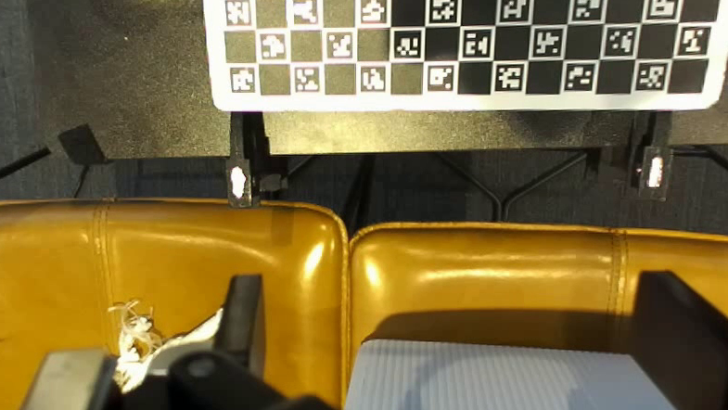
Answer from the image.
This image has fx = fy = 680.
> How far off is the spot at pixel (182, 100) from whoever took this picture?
49.8 centimeters
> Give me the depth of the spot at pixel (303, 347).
58.3 centimeters
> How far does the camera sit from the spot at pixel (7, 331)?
62.3 centimeters
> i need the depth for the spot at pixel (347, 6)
39.4 centimeters
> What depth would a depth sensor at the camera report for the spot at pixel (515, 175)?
122.9 centimeters
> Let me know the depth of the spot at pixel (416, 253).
56.7 centimeters
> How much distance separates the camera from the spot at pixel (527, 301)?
58.2 centimeters
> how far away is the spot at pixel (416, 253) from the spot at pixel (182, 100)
22.4 centimeters
